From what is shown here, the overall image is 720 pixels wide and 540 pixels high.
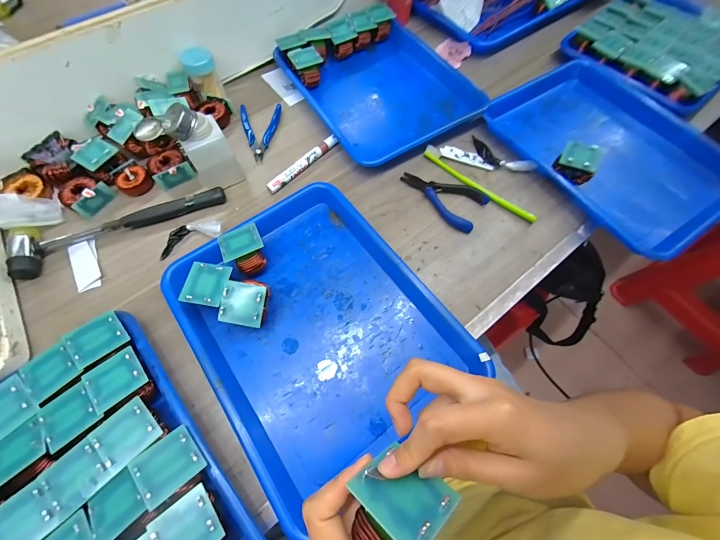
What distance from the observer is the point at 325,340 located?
0.352 metres

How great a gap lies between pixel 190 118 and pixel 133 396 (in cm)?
31.2

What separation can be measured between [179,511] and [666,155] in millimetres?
822

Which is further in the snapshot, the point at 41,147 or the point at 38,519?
the point at 41,147

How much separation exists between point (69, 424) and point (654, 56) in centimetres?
104.8

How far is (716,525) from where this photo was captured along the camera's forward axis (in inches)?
7.92

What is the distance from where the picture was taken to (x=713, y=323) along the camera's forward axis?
3.302 ft

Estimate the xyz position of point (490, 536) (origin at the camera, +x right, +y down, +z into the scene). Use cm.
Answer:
(11.3, 23.1, 26.3)

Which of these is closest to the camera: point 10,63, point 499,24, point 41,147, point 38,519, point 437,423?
point 437,423

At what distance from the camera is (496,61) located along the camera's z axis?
62.0cm

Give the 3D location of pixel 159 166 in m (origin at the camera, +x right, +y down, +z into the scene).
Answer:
(-0.292, -0.150, 0.441)

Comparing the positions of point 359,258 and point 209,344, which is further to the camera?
point 359,258

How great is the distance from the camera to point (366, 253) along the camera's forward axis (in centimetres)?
39.5

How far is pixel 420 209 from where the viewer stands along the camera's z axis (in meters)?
0.435

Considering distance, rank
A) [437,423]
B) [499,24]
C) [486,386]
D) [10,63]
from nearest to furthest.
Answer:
1. [437,423]
2. [486,386]
3. [10,63]
4. [499,24]

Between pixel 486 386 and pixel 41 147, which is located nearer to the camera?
pixel 486 386

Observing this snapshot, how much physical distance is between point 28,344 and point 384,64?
69.3cm

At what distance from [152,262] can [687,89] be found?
96.9 cm

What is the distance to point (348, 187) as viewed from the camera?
0.464 m

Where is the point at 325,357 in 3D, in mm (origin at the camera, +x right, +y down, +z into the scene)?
(-39, 99, 344)

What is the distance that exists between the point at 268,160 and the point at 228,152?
0.237 ft

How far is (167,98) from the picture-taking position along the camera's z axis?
1.515 feet

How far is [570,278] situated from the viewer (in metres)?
0.627
